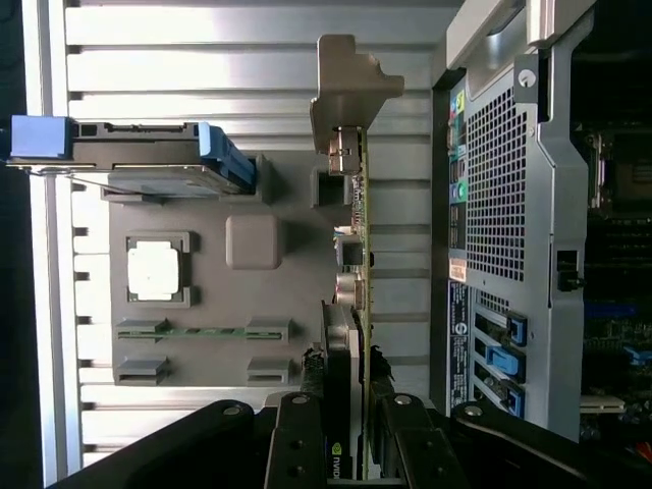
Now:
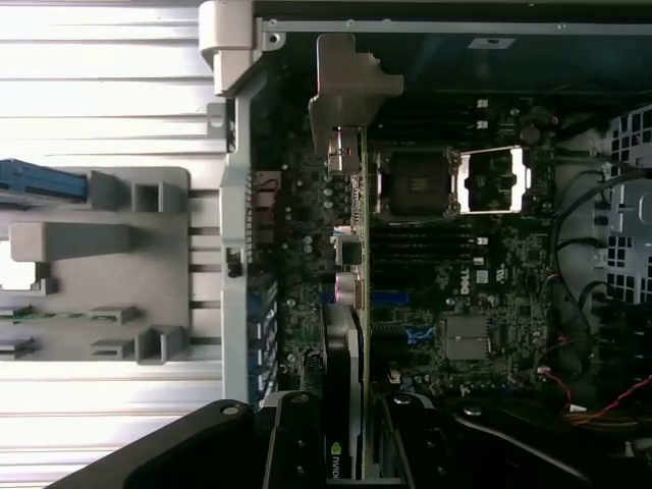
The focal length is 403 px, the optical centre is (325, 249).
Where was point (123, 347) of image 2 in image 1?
[288, 371]
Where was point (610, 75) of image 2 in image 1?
out of view
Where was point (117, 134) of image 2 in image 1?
[272, 112]
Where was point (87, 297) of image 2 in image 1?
[235, 310]
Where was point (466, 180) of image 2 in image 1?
out of view
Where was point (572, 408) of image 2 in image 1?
out of view
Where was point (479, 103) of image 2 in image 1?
out of view
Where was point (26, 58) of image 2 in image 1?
[164, 21]
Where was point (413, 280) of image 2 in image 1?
[633, 288]
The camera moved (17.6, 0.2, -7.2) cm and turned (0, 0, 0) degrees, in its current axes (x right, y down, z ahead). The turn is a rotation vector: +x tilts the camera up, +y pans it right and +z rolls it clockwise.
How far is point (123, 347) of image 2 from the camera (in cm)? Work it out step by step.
Match in image 1: (288, 371)
Lens distortion: small
With the camera's turn undone = (288, 371) rotated by (0, 0, 0) degrees = (288, 371)
Parallax in x = 288 - 123 = 165 px
Pixels from centre = 288 - 325 = -37 px
Depth = (focal length * move right - pixels from centre * move ahead) / parallax = (403 * 17.6 - (-37) * (-7.2)) / 165 = (7092.8 - 266.4) / 165 = 6826.4 / 165 = 41.4 cm
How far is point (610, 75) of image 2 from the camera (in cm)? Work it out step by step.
Match in image 1: out of view, so can't triangulate
Estimated depth ≈ 35.5 cm
